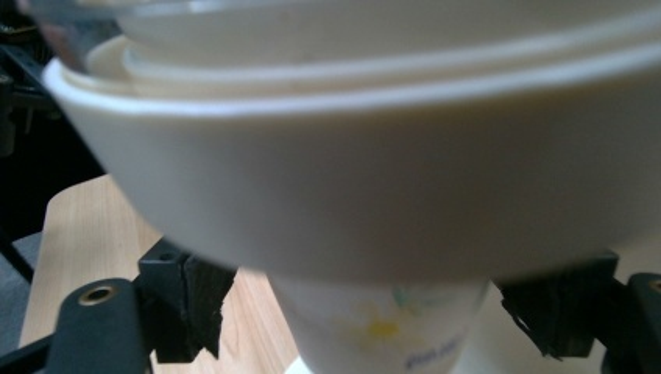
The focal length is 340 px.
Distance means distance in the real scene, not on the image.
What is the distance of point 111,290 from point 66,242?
327mm

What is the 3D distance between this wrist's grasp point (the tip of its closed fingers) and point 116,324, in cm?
7.4

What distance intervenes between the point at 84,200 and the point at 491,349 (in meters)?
0.41

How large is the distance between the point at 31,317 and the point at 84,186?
0.620 ft

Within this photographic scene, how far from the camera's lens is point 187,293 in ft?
0.22

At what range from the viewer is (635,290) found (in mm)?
60

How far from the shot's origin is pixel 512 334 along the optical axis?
0.647ft

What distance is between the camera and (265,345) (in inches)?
8.25

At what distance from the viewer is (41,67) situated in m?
0.22

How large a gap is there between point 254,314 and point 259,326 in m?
0.01

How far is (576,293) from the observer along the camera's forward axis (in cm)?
6.6

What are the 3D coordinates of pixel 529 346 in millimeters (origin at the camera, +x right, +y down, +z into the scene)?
(113, 91, 190)

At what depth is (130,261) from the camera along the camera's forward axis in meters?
0.28

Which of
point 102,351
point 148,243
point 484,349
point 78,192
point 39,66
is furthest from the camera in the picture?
point 78,192

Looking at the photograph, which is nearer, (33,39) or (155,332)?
(155,332)

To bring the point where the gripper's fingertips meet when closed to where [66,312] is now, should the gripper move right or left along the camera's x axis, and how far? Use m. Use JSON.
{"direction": "left", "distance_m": 0.054}

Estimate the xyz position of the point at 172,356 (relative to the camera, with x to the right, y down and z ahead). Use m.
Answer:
(-0.033, 0.035, 0.070)

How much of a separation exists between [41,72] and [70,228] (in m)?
0.17

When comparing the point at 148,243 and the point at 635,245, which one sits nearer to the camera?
the point at 635,245

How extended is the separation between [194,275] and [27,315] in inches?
11.04

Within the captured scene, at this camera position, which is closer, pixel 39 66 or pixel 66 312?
pixel 66 312

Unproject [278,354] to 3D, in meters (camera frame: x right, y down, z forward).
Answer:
(-0.031, 0.101, 0.204)

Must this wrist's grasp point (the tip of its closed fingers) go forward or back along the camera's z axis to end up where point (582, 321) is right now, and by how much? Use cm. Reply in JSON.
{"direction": "back", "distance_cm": 4.5}

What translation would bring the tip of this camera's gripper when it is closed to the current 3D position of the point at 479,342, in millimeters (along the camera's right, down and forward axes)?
(78, 84, 84)

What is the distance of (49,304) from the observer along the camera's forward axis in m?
0.26

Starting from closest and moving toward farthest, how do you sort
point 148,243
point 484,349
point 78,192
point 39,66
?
point 484,349, point 39,66, point 148,243, point 78,192

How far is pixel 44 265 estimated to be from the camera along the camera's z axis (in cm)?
29.2
